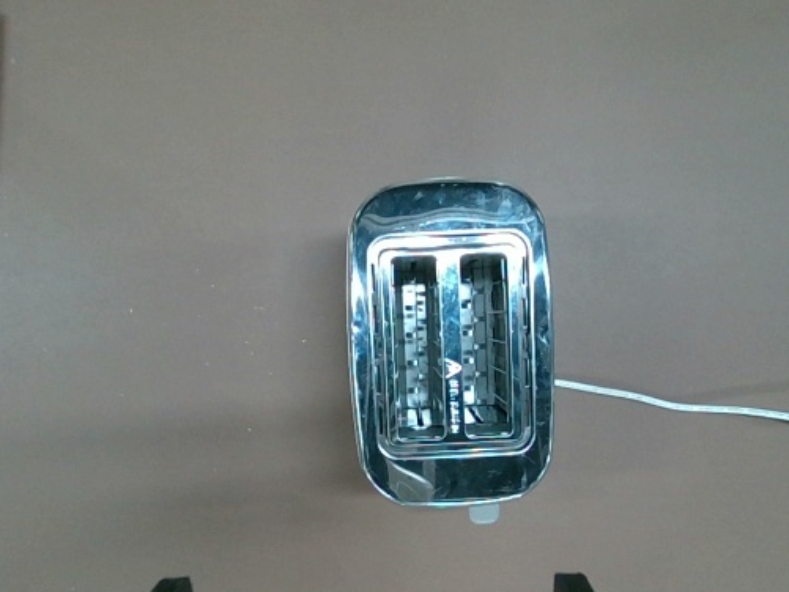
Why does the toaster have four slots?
It actually has two slots, not four.
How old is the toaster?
Can't tell from the photo.
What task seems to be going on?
Possibly approaching or handling a toaster
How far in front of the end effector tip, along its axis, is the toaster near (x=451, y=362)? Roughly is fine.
About 0.30 meters
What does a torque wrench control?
How tightly a bolt is turned
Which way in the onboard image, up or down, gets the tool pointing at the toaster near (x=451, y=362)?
Up
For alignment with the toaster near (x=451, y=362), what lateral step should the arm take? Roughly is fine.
Right by 0.04 meters
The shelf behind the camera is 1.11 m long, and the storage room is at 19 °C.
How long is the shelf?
1.11 m
